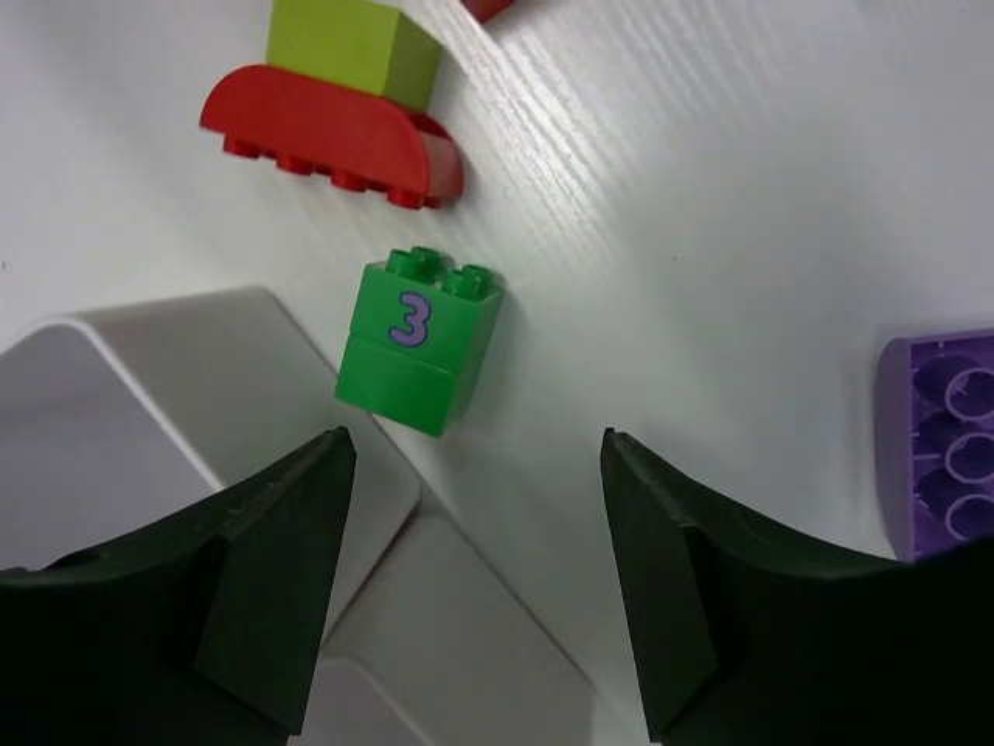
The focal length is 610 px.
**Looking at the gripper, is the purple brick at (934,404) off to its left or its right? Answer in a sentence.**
In this image, the purple brick at (934,404) sits on the gripper's right.

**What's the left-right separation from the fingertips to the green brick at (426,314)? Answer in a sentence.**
Measured sideways from the fingers, the position of the green brick at (426,314) is 1.2 cm to the left.

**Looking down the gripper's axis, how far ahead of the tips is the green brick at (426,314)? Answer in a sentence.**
In the gripper's forward direction, the gap from the tips to the green brick at (426,314) measures 2.9 cm.

